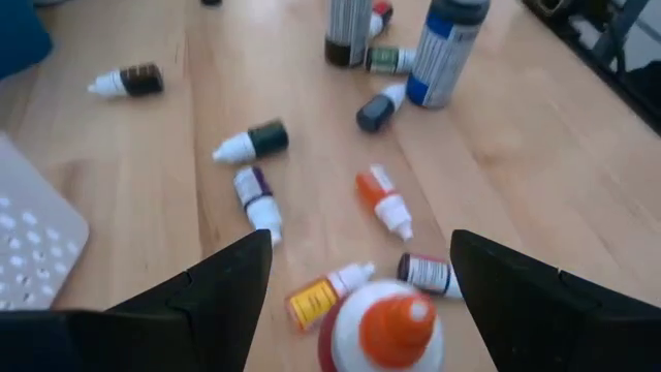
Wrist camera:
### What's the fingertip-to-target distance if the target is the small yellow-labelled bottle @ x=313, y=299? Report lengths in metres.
0.063 m away.

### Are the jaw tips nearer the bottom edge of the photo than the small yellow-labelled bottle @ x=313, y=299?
No.

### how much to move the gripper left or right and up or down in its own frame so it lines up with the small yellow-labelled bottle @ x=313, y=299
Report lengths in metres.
Move 0.020 m left and 0.048 m down.

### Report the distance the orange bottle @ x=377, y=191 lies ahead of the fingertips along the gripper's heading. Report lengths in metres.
Close to 0.087 m.

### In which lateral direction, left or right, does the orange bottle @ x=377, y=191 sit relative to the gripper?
Should be right.

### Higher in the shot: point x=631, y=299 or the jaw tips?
The jaw tips are higher in the shot.

